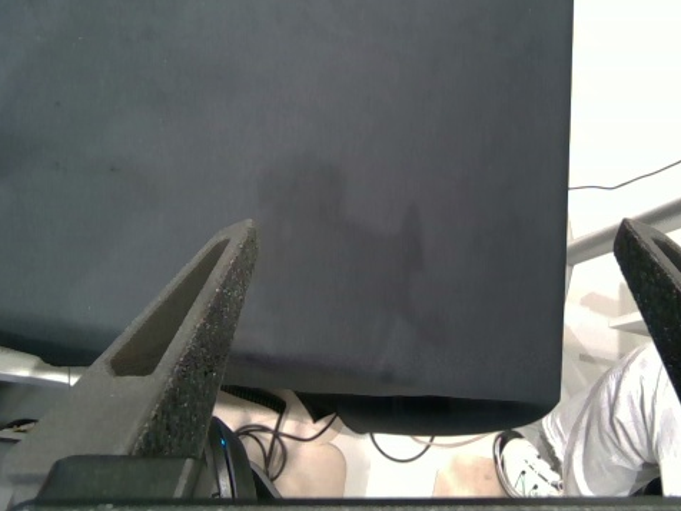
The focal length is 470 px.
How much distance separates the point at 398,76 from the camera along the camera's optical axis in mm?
399

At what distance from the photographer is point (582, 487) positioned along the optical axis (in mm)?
829

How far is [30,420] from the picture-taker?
73.4 cm

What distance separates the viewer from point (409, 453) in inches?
40.00

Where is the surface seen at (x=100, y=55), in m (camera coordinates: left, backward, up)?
(0.172, -0.356, 0.145)

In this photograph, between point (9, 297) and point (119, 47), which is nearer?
point (9, 297)

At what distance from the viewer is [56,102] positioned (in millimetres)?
342

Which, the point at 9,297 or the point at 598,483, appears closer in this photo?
the point at 9,297

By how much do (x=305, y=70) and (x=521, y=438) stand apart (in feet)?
3.102

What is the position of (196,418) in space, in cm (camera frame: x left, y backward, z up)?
(2.7, -9.0, -3.0)

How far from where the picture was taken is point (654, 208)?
2.433 feet

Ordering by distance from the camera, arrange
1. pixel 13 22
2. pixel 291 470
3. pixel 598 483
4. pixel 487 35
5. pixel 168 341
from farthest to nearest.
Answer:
pixel 291 470 → pixel 598 483 → pixel 487 35 → pixel 13 22 → pixel 168 341

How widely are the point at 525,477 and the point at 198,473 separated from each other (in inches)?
43.87

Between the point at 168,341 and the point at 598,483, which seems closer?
the point at 168,341

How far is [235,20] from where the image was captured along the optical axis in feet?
1.256

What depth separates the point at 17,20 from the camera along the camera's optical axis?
35.1 cm

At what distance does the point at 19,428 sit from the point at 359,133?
0.680 m

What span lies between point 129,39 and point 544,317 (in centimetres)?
38.7

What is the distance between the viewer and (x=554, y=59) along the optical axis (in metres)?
0.435

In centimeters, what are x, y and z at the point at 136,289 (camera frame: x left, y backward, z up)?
(13.2, -32.2, -2.3)

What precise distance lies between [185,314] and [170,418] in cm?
2.4

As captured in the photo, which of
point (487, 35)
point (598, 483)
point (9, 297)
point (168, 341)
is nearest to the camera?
point (168, 341)

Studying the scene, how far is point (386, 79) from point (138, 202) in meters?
0.220
